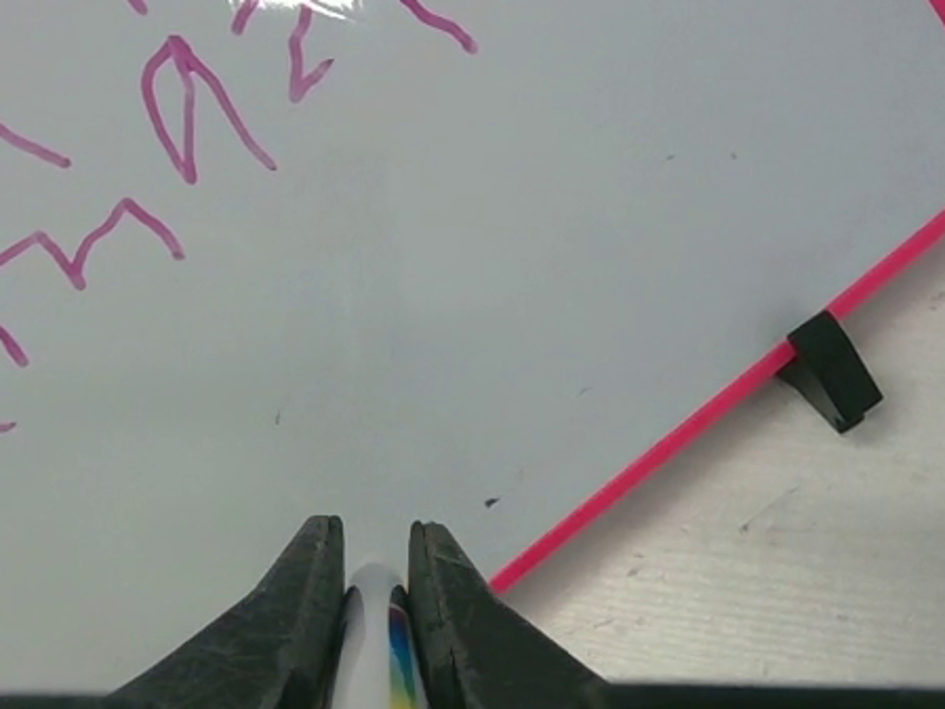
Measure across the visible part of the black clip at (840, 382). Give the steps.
Physical size ≈ 3.2 cm
Edge pixels: (790, 332), (868, 410)
Apparent size = √((868 - 790)² + (410 - 332)²) = 110 px
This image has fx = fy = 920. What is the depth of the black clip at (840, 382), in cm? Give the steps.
Distance from the camera = focal length × physical size / apparent size = 920 × 3.2 / 110 = 26.8 cm
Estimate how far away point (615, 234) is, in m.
0.262
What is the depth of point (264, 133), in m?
0.250
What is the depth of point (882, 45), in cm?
25.0
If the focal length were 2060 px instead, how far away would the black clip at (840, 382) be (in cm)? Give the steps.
Distance from the camera = focal length × physical size / apparent size = 2060 × 3.2 / 110 = 59.9 cm
